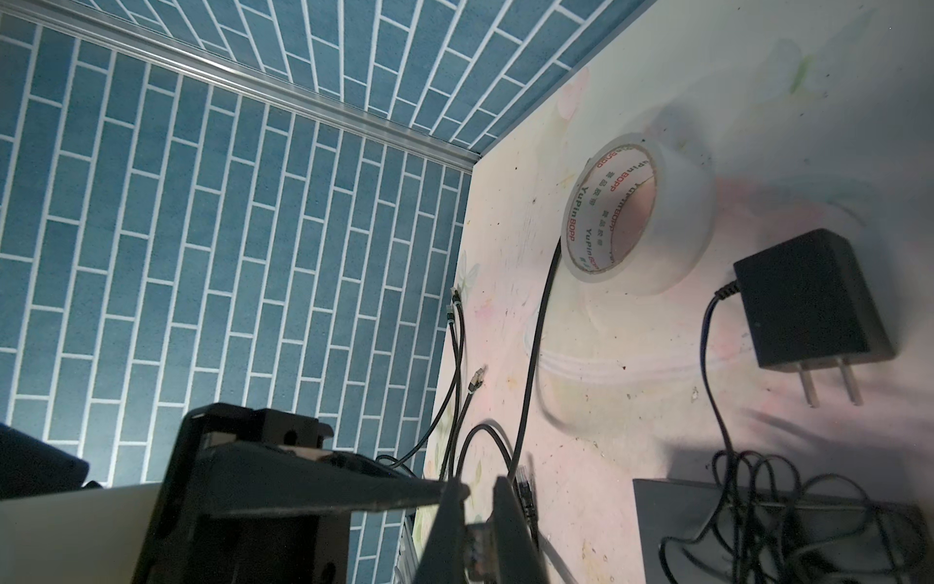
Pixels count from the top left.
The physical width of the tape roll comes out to ten centimetres.
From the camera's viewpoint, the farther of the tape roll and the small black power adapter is the tape roll.
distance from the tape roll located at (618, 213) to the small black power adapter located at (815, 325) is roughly sixteen centimetres
